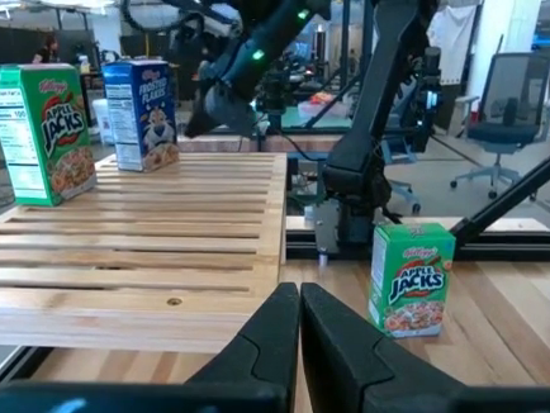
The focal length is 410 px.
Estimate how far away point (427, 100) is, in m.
1.436
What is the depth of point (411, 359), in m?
0.066
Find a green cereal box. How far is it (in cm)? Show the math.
Pixel: (412, 248)
Edges: (406, 336), (415, 224)
Size in the image = √((415 - 406)² + (336 - 224)²) = 112 px
Real size ≈ 12.6 cm
Depth = focal length · real size / size in the image = 410 · 12.6 / 112 = 46.1 cm
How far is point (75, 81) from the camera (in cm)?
39.6
